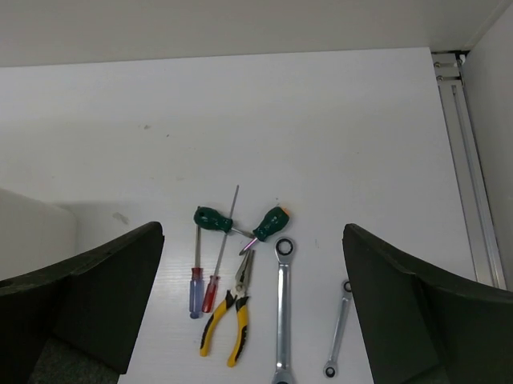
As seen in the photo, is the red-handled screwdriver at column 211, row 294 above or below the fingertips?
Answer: The red-handled screwdriver at column 211, row 294 appears below the fingertips in the photo.
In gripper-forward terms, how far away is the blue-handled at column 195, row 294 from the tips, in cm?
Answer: 10.2 cm or so.
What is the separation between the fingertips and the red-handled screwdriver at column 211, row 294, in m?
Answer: Estimated at 0.358 m.
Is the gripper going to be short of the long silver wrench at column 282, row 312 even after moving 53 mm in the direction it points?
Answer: yep
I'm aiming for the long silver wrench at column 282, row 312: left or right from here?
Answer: I'd say right.
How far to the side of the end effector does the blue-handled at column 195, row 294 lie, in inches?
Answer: Something like 3.8 in left.
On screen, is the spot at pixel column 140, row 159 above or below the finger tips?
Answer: The spot at pixel column 140, row 159 appears above the finger tips in the shot.
